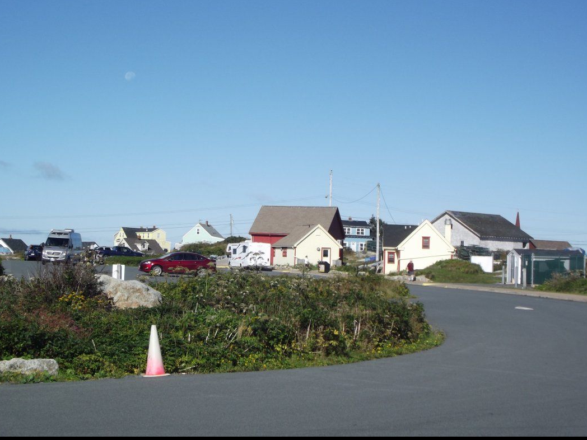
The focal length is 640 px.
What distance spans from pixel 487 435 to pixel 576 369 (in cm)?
533

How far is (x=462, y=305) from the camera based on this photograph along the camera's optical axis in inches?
987

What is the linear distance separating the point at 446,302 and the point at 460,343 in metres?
13.0

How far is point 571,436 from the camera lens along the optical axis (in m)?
6.60

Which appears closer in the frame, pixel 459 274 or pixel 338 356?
pixel 338 356

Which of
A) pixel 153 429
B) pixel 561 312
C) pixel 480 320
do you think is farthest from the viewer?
pixel 561 312

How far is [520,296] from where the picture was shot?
32.3 m

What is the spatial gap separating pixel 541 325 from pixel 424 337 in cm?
569

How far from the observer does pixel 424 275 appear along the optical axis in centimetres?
5139

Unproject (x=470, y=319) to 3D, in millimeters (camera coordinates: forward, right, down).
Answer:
(19674, 5435, 3068)

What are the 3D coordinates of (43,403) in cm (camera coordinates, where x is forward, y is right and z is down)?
(766, -302, 222)

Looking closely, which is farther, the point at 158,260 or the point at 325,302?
the point at 158,260

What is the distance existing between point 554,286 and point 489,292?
4.38 metres

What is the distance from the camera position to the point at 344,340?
491 inches

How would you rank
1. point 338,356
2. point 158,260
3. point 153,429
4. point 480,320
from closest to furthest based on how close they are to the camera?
point 153,429 < point 338,356 < point 480,320 < point 158,260

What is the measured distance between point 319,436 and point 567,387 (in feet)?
15.7

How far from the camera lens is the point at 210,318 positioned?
1261 centimetres

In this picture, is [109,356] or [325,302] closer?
[109,356]

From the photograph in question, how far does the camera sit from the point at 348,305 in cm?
1541

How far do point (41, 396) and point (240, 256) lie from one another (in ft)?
153

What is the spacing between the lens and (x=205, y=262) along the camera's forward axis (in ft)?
141

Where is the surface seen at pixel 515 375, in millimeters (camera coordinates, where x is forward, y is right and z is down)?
(10320, 3561, 2509)

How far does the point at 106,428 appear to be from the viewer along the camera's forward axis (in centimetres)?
659
